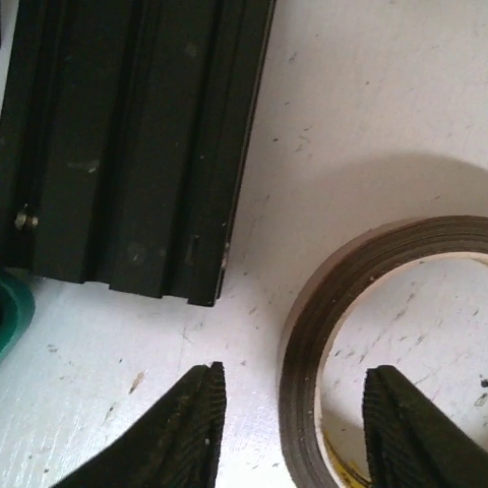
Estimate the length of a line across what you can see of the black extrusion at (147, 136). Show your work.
True size ≈ 6.2 cm
Endpoints: (2, 110), (245, 154)
Size in the image = √((245 − 2)² + (154 − 110)²) = 247 px
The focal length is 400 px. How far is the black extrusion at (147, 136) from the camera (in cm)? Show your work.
Distance from the camera = focal length × true size ÷ size in the image = 400 × 6.2 ÷ 247 = 10.0 cm
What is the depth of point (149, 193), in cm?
10.1
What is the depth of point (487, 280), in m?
0.128
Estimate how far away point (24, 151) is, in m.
0.099
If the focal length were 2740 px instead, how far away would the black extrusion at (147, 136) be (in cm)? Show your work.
Distance from the camera = focal length × true size ÷ size in the image = 2740 × 6.2 ÷ 247 = 68.8 cm
